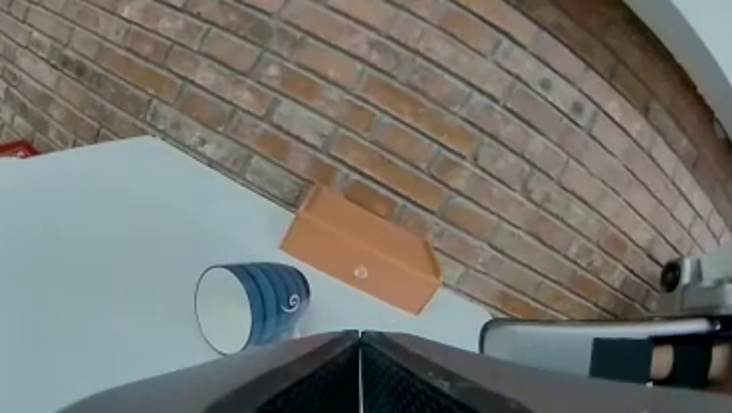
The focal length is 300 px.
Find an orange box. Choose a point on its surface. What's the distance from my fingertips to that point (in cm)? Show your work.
Where the fingertips would meet: pixel (371, 327), depth ≈ 11.0 cm
Orange box: pixel (336, 237), depth ≈ 41.6 cm
Ahead = object depth - fingertip depth = 41.6 - 11.0 = 30.6 cm
Right of the fingertips ≈ -2.8 cm
Down from the fingertips ≈ 1.4 cm
Distance = √(ahead² + right² + down²) = √(30.6² + (-2.8)² + 1.4²) = 30.8 cm
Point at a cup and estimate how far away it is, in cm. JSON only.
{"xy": [248, 304], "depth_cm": 21.4}
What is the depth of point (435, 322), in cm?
45.0
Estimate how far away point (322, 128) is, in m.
0.517
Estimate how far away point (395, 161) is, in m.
0.524
